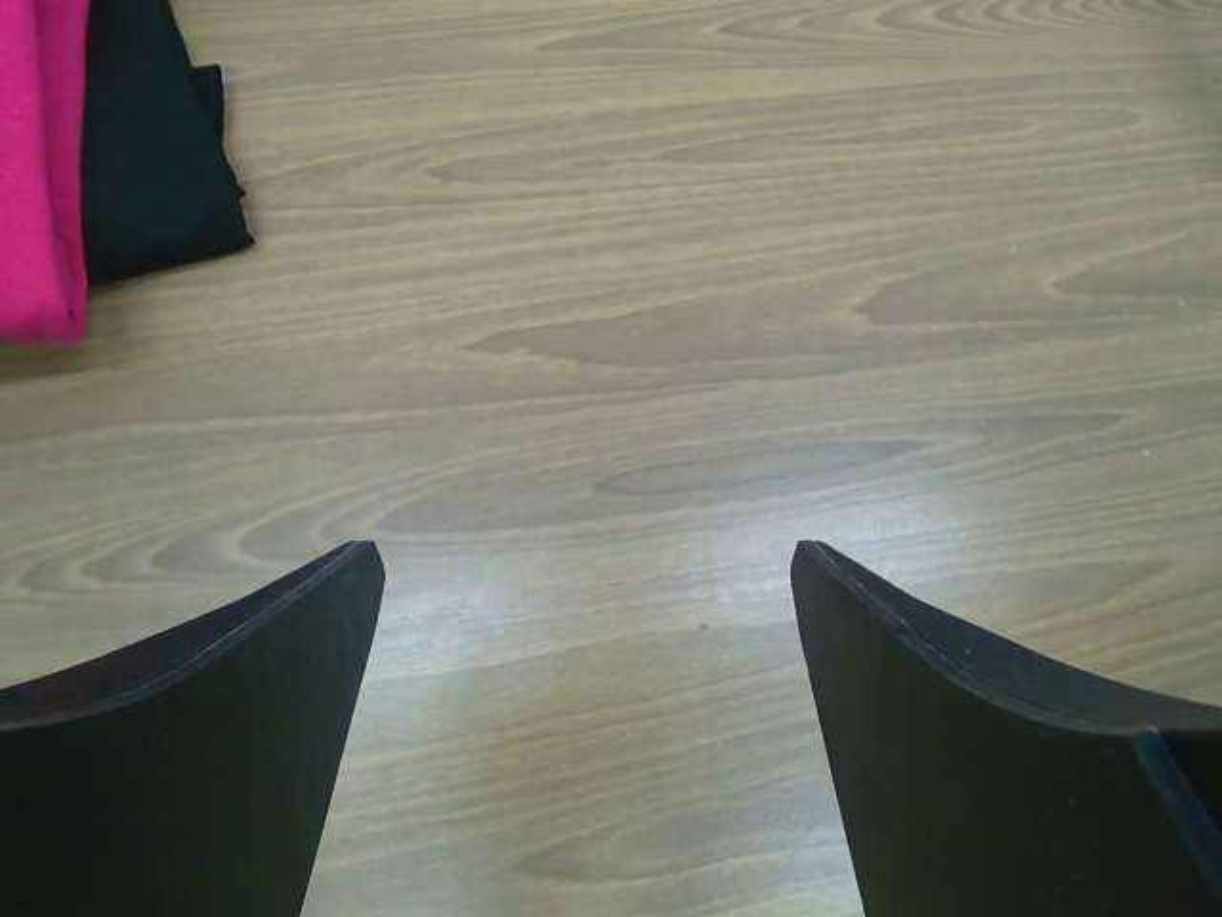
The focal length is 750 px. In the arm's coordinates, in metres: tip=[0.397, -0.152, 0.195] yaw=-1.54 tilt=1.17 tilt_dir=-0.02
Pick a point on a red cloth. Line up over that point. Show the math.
Red cloth: at (44, 285)
Spot straight below the gripper: (558, 631)
Error right in the image ~ -0.198 m
Error up in the image ~ 0.122 m
Image right, in the arm's axes = (cos(yaw), sin(yaw)) = (cos(-1.54), sin(-1.54)) = (0.031, -1.000)
Image up, in the arm's axes = (-sin(yaw), cos(yaw)) = (1.000, 0.031)
Move = error right * image right + error up * image up = -0.198 * (0.031, -1.000) + 0.122 * (1.000, 0.031) = (0.116, 0.202) m
Goal = tip + move = (0.397, -0.152) + (0.116, 0.202) = (0.513, 0.050) m
Length of the move = sqrt(0.116**2 + 0.202**2) = 0.233 m
Lined up already (within 0.02 m)? 0.233 >= 0.02, so no
